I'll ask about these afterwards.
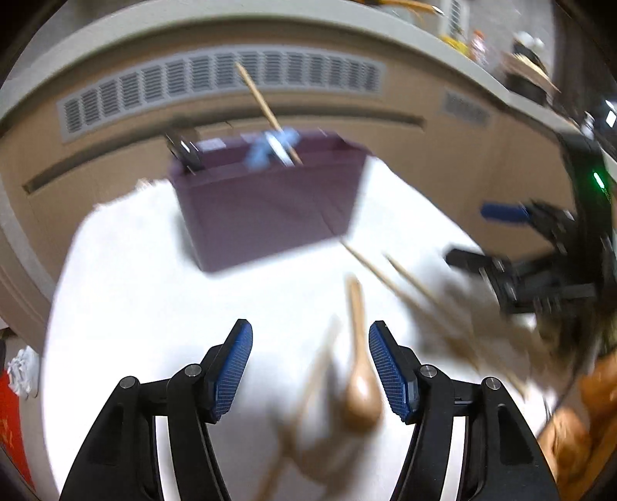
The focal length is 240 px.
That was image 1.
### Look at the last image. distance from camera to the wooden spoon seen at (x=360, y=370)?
about 15.7 cm

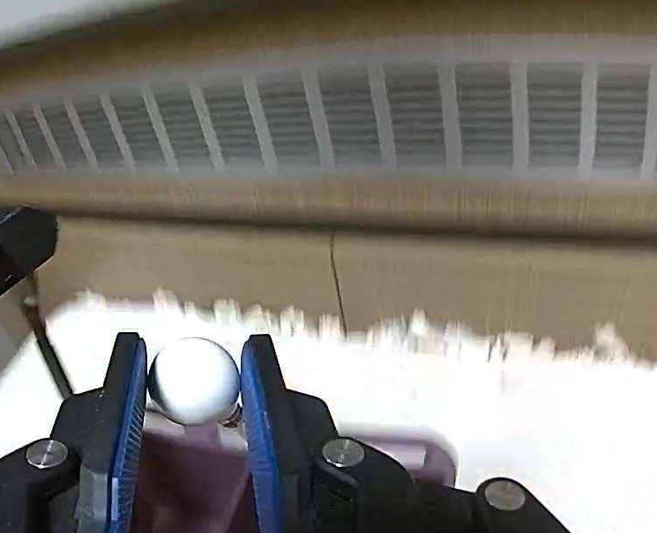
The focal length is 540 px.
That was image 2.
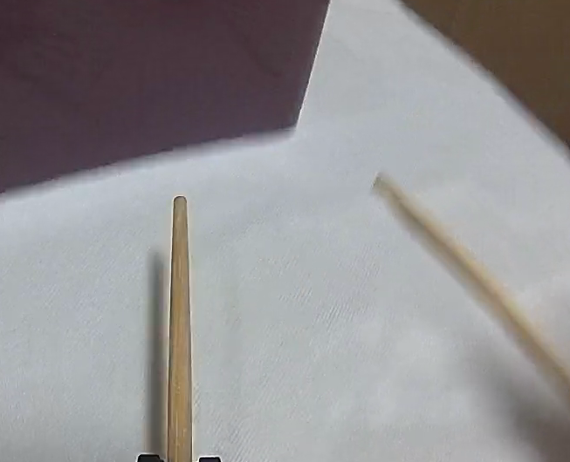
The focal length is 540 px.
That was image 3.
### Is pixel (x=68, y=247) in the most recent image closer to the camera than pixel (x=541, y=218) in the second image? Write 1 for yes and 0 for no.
1

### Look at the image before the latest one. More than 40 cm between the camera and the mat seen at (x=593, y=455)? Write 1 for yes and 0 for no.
0

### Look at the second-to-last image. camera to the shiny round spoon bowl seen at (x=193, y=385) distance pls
about 11.3 cm

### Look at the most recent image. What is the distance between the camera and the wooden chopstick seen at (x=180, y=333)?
about 15.1 cm

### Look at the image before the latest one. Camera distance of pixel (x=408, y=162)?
about 29.8 cm

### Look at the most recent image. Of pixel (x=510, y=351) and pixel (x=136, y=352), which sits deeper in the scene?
pixel (x=510, y=351)

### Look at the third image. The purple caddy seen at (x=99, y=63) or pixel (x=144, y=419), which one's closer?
pixel (x=144, y=419)

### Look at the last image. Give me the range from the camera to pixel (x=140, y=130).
about 21.0 cm

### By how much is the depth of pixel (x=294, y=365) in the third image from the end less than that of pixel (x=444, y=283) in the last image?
4.8 cm

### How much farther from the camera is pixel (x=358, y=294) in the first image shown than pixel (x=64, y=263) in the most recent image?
3.4 cm

